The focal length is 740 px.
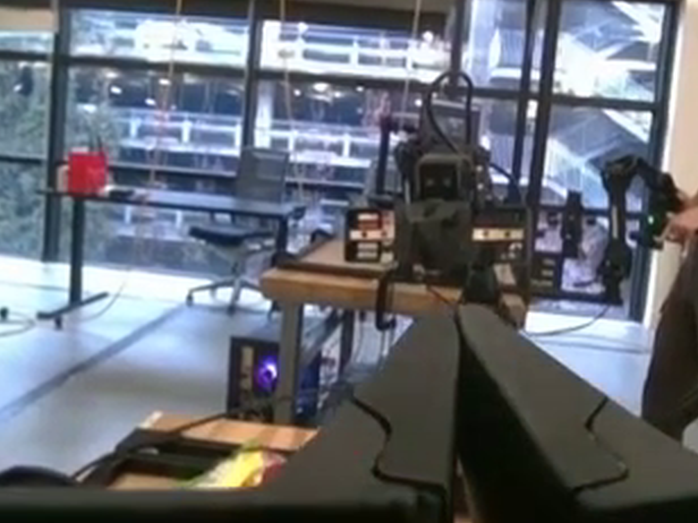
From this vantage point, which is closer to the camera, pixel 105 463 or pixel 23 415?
pixel 105 463

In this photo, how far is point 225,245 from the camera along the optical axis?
457.9 cm

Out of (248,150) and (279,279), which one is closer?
(279,279)

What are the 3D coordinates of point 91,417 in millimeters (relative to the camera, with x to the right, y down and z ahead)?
(-1047, 635, 3119)

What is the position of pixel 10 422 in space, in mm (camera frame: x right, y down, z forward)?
(-1336, 632, 3030)

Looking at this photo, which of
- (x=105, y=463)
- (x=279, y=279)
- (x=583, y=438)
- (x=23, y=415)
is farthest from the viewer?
(x=23, y=415)

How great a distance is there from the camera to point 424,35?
455.3 centimetres

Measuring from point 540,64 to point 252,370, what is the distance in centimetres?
270.9

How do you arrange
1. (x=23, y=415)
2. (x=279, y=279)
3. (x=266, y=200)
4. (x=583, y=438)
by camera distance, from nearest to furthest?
(x=583, y=438), (x=279, y=279), (x=23, y=415), (x=266, y=200)

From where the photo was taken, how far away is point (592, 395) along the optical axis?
76 mm

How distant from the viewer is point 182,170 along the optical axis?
15.634ft

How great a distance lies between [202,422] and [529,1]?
12.882 feet

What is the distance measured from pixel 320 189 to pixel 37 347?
6.053 ft

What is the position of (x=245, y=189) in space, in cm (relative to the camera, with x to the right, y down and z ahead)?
(-63.8, -45.9, 463.4)

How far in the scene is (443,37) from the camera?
454.9 cm

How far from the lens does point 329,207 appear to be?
14.696ft

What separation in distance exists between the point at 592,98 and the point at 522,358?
482.2 centimetres

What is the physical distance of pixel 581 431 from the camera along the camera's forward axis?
68 millimetres

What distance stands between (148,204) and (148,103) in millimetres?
771

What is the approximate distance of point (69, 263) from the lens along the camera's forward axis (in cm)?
459.8

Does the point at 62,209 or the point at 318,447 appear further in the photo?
the point at 62,209

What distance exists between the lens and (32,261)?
4.937 m

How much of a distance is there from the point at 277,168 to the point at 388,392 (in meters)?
4.584
